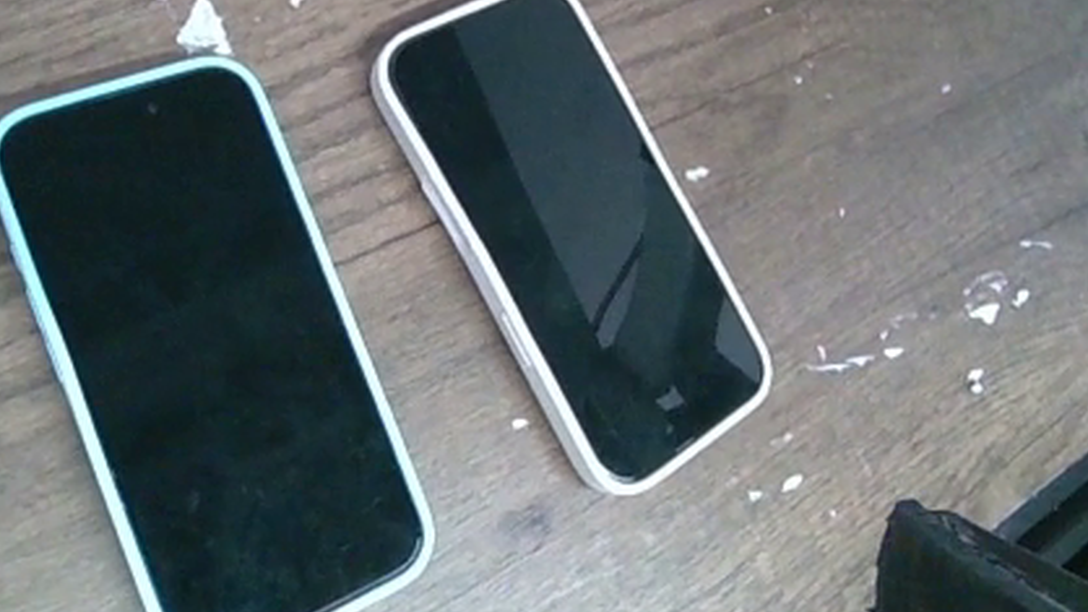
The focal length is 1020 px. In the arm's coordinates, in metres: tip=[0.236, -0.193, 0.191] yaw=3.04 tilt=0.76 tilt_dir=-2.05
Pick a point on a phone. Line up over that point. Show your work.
Phone: pixel (243, 444)
Going straight down, the gripper lands at: (169, 517)
Error right in the image ≈ 0.018 m
Error up in the image ≈ 0.018 m
Image right, in the arm's axes = (cos(yaw), sin(yaw)) = (cos(3.04), sin(3.04)) = (-0.995, 0.101)
Image up, in the arm's axes = (-sin(yaw), cos(yaw)) = (-0.101, -0.995)
Move = error right × image right + error up × image up = 0.018 × (-0.995, 0.101) + 0.018 × (-0.101, -0.995) = (-0.020, -0.016) m
New position = tip + move = (0.236, -0.193) + (-0.020, -0.016) = (0.216, -0.209) m
Distance to move = √((-0.020)² + (-0.016)²) = 0.026 m
Lined up already (within 0.02 m)? 0.026 ≥ 0.02, so no
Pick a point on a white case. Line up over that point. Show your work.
White case: pixel (433, 183)
Going straight down, the gripper lands at: (169, 517)
Error right in the image ≈ 0.071 m
Error up in the image ≈ 0.092 m
Image right, in the arm's axes = (cos(yaw), sin(yaw)) = (cos(3.04), sin(3.04)) = (-0.995, 0.101)
Image up, in the arm's axes = (-sin(yaw), cos(yaw)) = (-0.101, -0.995)
Move = error right × image right + error up × image up = 0.071 × (-0.995, 0.101) + 0.092 × (-0.101, -0.995) = (-0.080, -0.084) m
New position = tip + move = (0.236, -0.193) + (-0.080, -0.084) = (0.156, -0.277) m
Distance to move = √((-0.080)² + (-0.084)²) = 0.116 m
Lined up already (within 0.02 m)? 0.116 ≥ 0.02, so no
